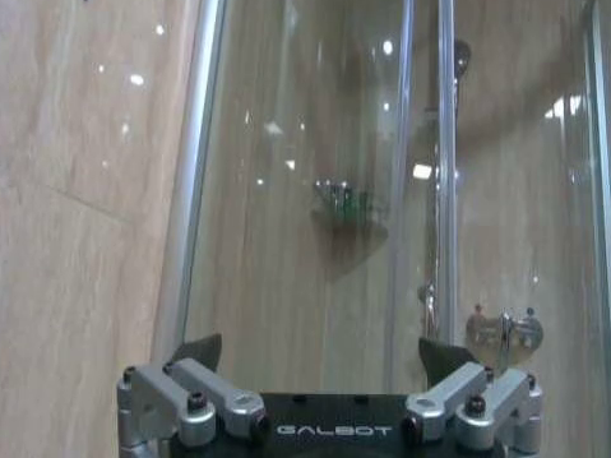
The camera is separated from the spot at pixel (225,47) by 775 millimeters.
The camera is separated from the spot at pixel (378,170) by 637 millimeters.
The camera is separated from the spot at pixel (276,281) by 665 millimeters.
